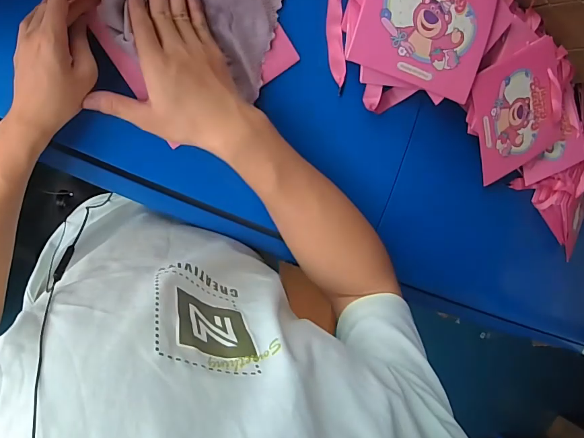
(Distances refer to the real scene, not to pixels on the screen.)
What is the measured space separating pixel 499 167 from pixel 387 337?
346 mm

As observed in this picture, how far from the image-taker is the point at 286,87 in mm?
429

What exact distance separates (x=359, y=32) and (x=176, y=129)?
0.225 metres

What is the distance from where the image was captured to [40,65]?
27.6 centimetres

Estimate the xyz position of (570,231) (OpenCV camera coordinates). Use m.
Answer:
(0.530, 0.043, 0.651)

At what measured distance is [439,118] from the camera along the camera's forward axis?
501mm

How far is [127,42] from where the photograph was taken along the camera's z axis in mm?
331

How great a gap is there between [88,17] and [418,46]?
35.2 centimetres

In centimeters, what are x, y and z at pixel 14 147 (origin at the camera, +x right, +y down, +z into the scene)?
(-22.6, -5.5, 28.0)

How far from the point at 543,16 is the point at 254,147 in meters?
0.501

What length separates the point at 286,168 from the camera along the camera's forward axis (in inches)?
14.35

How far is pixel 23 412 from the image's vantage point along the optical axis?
0.155 metres

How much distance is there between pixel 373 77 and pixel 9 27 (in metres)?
0.387

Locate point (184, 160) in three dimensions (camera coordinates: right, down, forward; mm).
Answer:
(-99, -54, 371)

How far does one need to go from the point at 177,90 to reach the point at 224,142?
61mm

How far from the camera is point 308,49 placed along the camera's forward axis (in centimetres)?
42.9

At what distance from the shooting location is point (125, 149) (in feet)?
1.168

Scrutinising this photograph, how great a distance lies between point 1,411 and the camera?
0.151 metres
